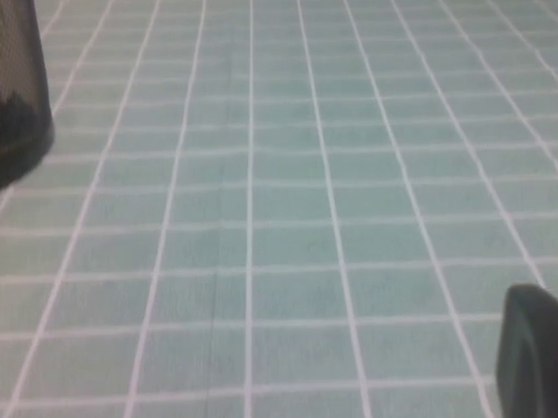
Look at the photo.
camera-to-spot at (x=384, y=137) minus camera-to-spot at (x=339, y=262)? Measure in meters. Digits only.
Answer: 0.114
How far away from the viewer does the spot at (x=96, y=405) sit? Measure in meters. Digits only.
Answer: 0.289
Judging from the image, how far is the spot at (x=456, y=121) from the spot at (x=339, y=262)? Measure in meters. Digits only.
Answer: 0.192
